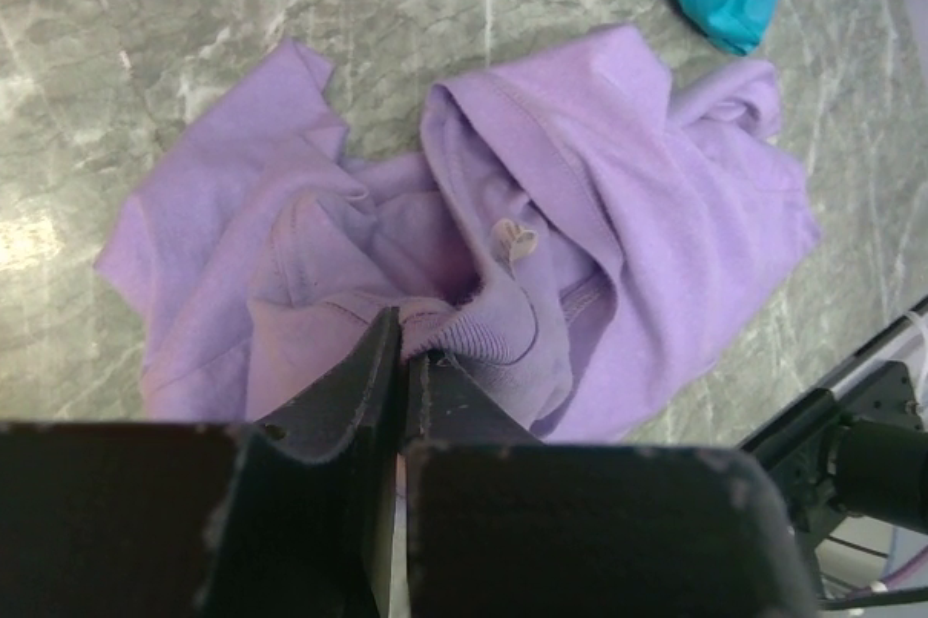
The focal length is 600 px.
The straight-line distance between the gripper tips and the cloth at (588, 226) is 4.9 inches.
